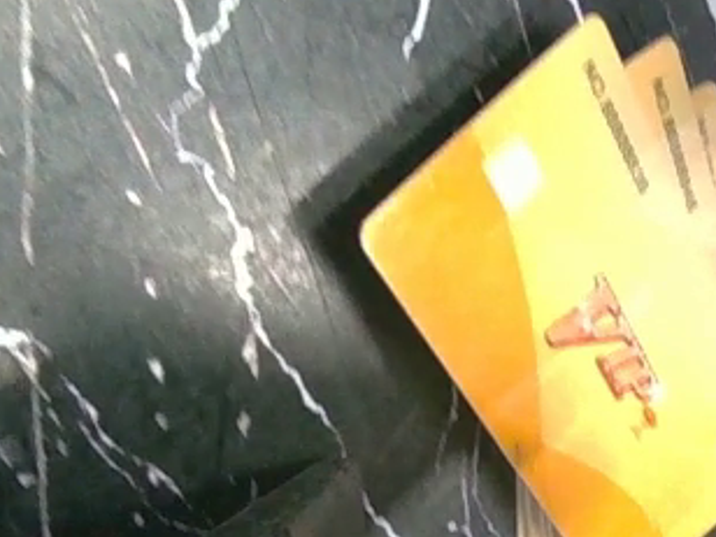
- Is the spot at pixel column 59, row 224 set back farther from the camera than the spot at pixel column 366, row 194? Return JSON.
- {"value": false}
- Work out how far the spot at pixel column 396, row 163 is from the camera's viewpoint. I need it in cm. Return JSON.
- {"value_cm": 15.1}
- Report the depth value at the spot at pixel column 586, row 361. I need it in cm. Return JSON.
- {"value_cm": 16.3}
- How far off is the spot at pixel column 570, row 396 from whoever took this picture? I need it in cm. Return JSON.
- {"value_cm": 16.2}
